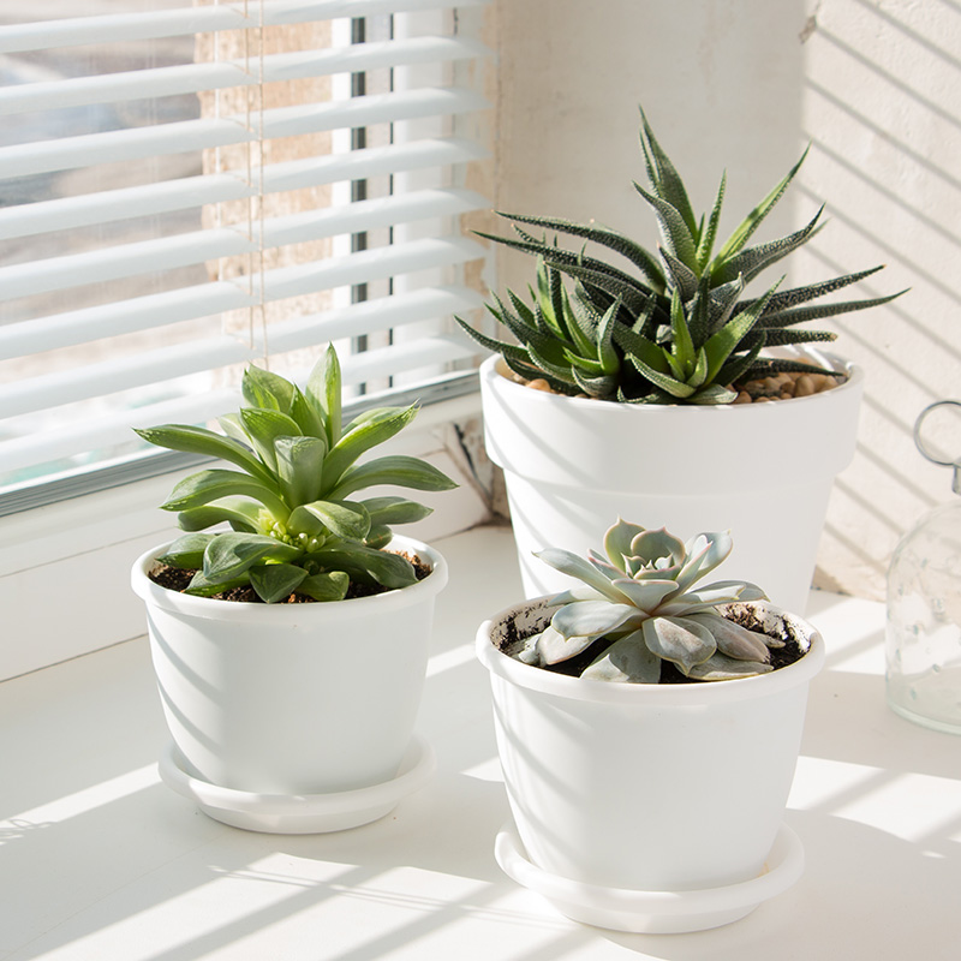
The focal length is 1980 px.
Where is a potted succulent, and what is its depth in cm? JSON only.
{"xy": [669, 386], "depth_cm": 77.6}
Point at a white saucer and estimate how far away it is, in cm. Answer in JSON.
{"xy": [652, 901], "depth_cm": 64.8}
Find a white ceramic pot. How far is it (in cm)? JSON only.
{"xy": [672, 475], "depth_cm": 77.5}
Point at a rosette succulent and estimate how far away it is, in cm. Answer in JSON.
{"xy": [663, 299], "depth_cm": 81.6}
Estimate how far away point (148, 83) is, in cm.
85.9
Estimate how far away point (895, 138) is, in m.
0.937
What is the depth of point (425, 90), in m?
1.010
